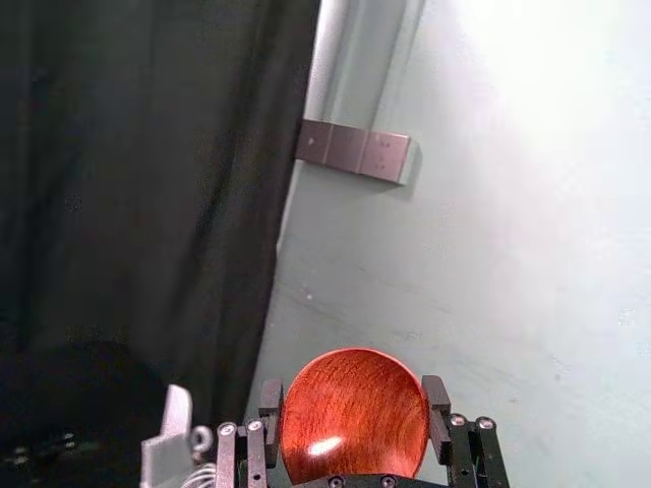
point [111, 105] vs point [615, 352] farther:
Point [111, 105]
